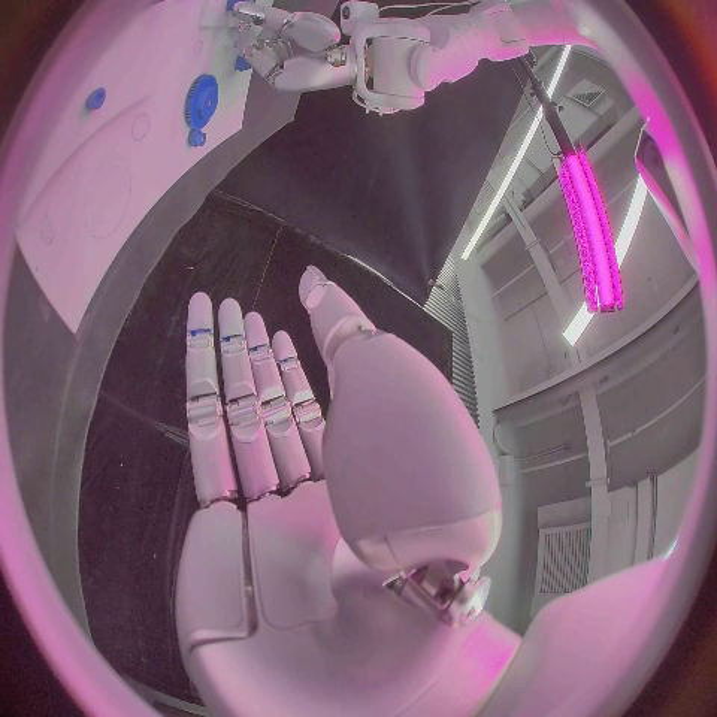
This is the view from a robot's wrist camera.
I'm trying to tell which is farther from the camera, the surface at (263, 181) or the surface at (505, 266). The surface at (505, 266) sits farther back.
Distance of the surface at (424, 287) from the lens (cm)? The camera is 129 centimeters from the surface at (424, 287).
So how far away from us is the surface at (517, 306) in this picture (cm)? Depth: 215 centimeters.
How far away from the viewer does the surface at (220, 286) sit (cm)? That's 67 centimeters.
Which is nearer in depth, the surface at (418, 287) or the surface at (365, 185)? The surface at (365, 185).
